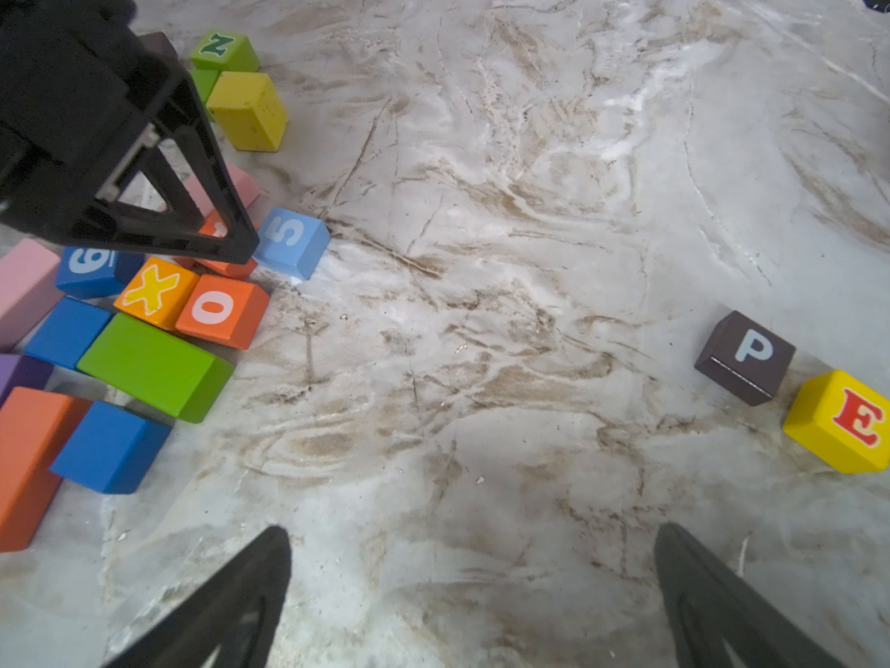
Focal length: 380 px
Query: Would at least one of these be false in the camera view: 'the yellow block at (843, 421) is left of the gripper', 'the gripper is right of the yellow block at (843, 421)'?
Result: Yes.
Query: Wedging a spacer between the yellow block at (843, 421) and the long green block at (138, 358), should it be placed just right or left of the yellow block at (843, 421) in the image?
Result: Left.
